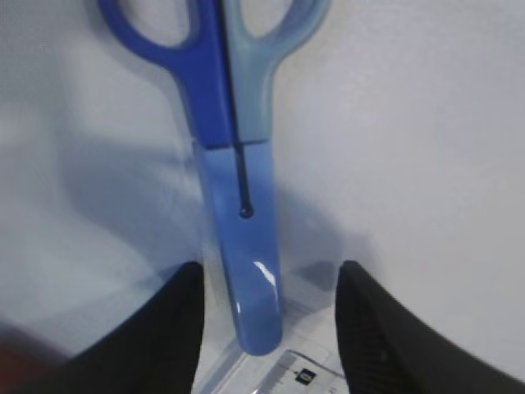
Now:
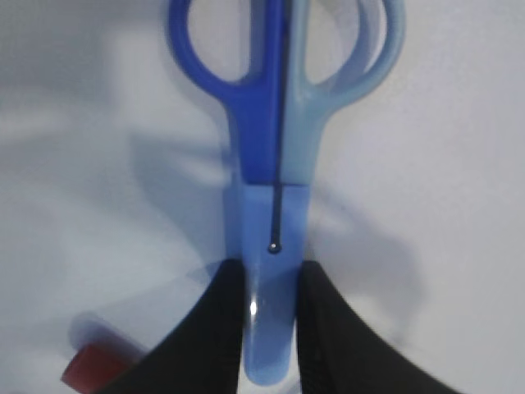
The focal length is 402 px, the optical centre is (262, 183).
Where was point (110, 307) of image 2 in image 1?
[12, 299]
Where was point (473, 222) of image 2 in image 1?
[376, 192]
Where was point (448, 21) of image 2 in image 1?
out of view
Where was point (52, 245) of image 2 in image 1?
out of view
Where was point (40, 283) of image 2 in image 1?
out of view
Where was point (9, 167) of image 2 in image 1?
out of view
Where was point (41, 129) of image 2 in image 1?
out of view
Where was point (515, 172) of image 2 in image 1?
[410, 142]
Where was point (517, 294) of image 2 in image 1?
[426, 262]
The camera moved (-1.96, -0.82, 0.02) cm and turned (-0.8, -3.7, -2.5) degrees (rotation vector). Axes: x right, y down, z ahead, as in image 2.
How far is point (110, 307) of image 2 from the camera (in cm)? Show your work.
Same point in image 1: (12, 299)
Lens distortion: small
Without the rotation = (12, 299) rotated by (0.8, 3.7, 2.5) degrees = (43, 279)
Disparity in x = 43 - 110 = -67 px
Pixels from centre = 43 - 262 = -219 px
Depth = (focal length * move right - pixels from centre * move ahead) / disparity = (402 * (-1.96) - (-219) * 0.02) / (-67) = (-787.92 - (-4.38)) / (-67) = -783.54 / (-67) = 11.7 cm
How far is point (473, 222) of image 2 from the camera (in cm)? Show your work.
Same point in image 1: (376, 192)
Lens distortion: small
Without the rotation = (376, 192) rotated by (0.8, 3.7, 2.5) degrees = (404, 192)
Disparity in x = 404 - 473 = -69 px
Pixels from centre = 404 - 262 = 142 px
Depth = (focal length * move right - pixels from centre * move ahead) / disparity = (402 * (-1.96) - 142 * 0.02) / (-69) = (-787.92 - 2.84) / (-69) = -790.76 / (-69) = 11.5 cm
